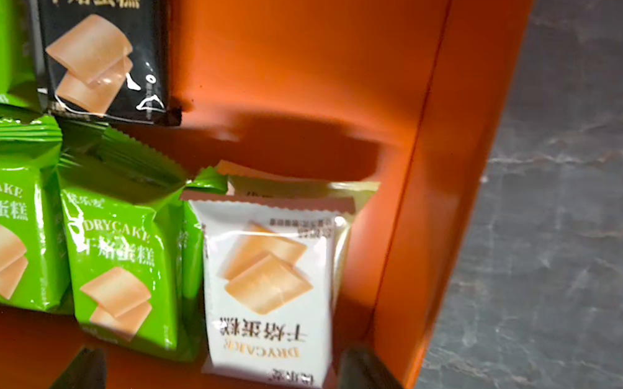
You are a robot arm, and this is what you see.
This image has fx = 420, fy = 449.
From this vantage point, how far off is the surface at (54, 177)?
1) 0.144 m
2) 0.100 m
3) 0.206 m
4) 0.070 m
1
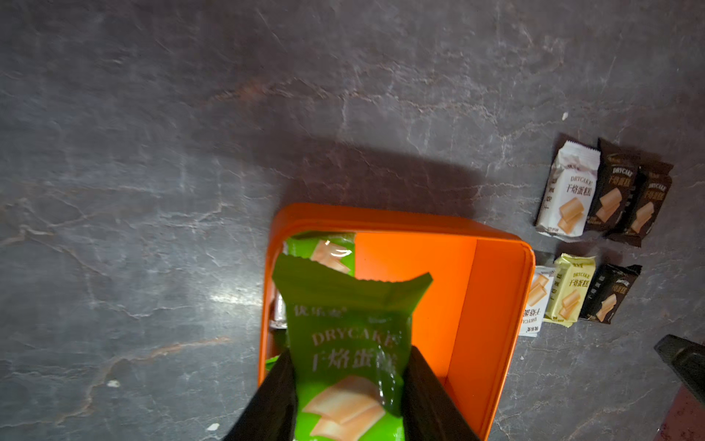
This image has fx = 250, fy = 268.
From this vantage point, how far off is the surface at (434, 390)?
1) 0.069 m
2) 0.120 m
1
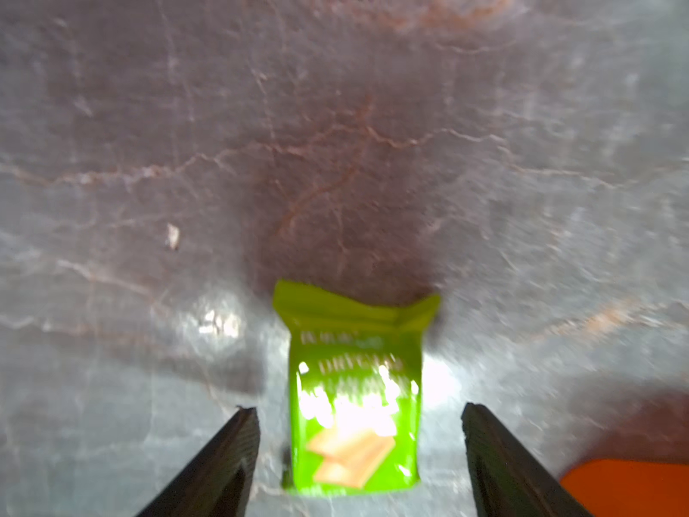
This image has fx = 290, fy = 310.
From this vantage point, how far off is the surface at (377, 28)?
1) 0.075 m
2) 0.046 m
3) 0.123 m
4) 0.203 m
1
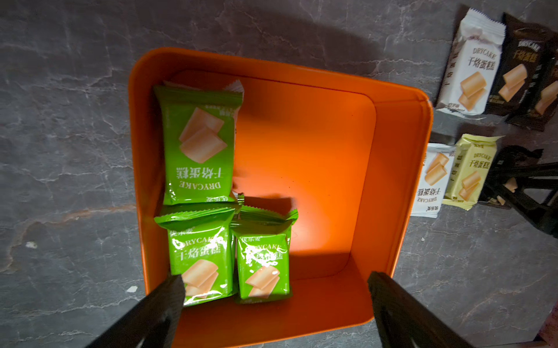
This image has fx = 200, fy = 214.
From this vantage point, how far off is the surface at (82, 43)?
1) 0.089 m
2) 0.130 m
2
